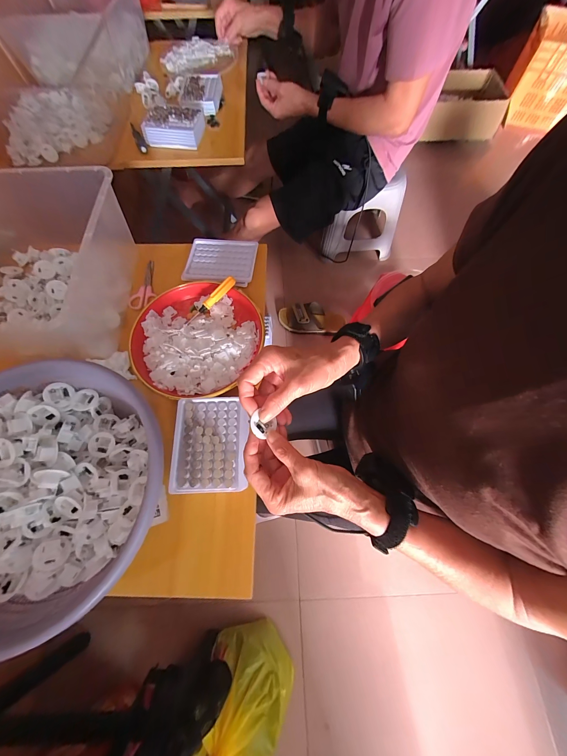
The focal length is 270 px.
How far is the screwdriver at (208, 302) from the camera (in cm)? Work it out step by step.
Edge pixels: (187, 322), (235, 279)
True span across the view ≈ 11.3 cm
Span in pixels = √((235 - 187)² + (322 - 279)²) = 64 px
Depth = focal length × true span / span in pixels = 270 × 11.3 / 64 = 47.7 cm
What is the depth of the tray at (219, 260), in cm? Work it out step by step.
Edge pixels: (187, 259), (254, 265)
True span across the view ≈ 13.0 cm
Span in pixels = √((254 - 187)² + (265 - 259)²) = 67 px
Depth = focal length × true span / span in pixels = 270 × 13.0 / 67 = 52.4 cm
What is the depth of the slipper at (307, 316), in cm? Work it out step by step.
Edge pixels: (278, 318), (344, 318)
True span across the view ≈ 25.4 cm
Span in pixels = 344 - 278 = 66 px
Depth = focal length × true span / span in pixels = 270 × 25.4 / 66 = 103.9 cm
